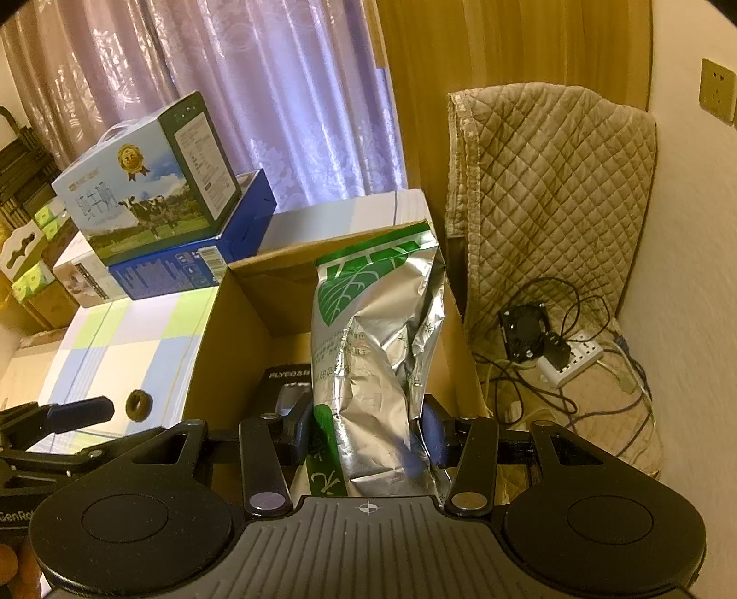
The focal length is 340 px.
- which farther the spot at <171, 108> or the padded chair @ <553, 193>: the padded chair @ <553, 193>
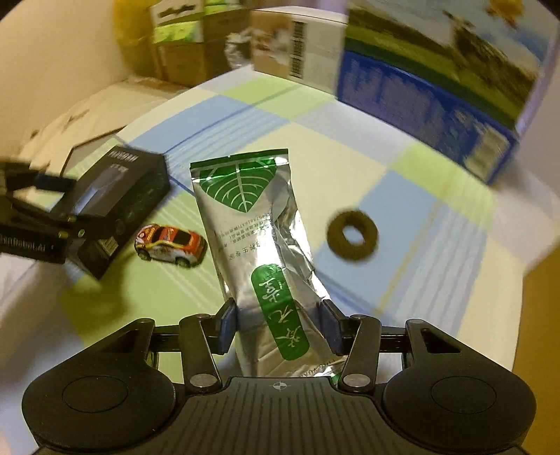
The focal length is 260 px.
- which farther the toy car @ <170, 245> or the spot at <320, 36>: the spot at <320, 36>
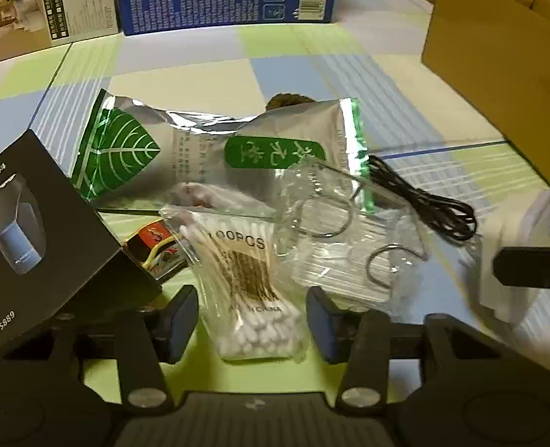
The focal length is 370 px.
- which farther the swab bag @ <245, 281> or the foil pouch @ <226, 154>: the foil pouch
